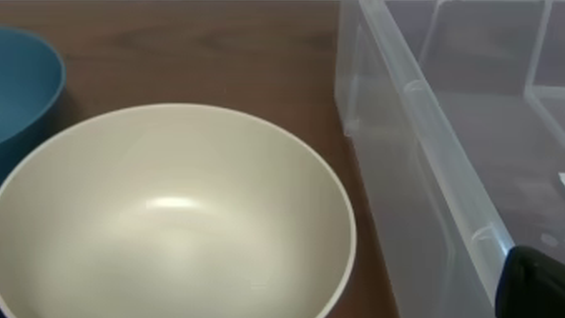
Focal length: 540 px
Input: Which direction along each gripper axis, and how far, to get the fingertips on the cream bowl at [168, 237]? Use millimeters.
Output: left 36 millimeters, then down 147 millimeters, then forward 177 millimeters
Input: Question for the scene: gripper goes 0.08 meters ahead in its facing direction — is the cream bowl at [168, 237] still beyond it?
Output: yes
